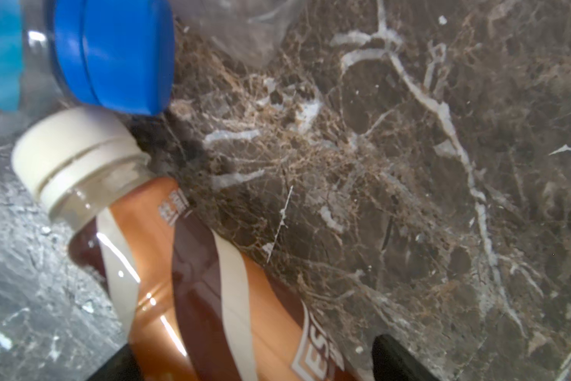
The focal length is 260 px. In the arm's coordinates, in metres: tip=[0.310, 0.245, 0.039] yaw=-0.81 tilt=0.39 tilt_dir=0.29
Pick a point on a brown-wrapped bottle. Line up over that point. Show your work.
Brown-wrapped bottle: at (244, 369)
Where the gripper would land: (258, 350)
Gap right in the picture ≈ -0.008 m
Gap up in the picture ≈ 0.015 m, ignoring height (the point only appears below the landing spot because of the viewpoint)
Picture right, in the arm's axes = (cos(yaw), sin(yaw)) = (cos(-0.81), sin(-0.81)) = (0.689, -0.724)
Picture up, in the arm's axes = (-sin(yaw), cos(yaw)) = (0.724, 0.689)
Move = gap right × picture right + gap up × picture up = -0.008 × (0.689, -0.724) + 0.015 × (0.724, 0.689) = (0.005, 0.016) m
Target = tip + move = (0.310, 0.245) + (0.005, 0.016) = (0.315, 0.261) m
Length of the move = √(0.005² + 0.016²) = 0.017 m
Lined up before moving (within 0.02 m)? 0.017 < 0.02, so yes
